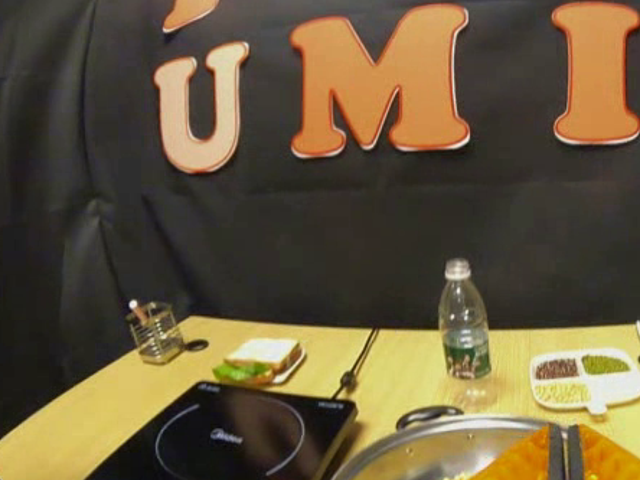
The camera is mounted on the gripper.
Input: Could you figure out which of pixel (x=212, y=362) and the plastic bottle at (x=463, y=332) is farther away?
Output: pixel (x=212, y=362)
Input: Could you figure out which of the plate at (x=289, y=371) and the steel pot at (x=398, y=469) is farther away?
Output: the plate
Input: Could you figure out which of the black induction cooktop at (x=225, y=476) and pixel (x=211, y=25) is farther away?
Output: pixel (x=211, y=25)
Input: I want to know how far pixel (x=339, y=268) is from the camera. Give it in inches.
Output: ~36.7 in
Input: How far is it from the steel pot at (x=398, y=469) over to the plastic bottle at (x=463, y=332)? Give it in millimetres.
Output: ~203 mm
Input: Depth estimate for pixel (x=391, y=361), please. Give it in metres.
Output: ~0.719 m
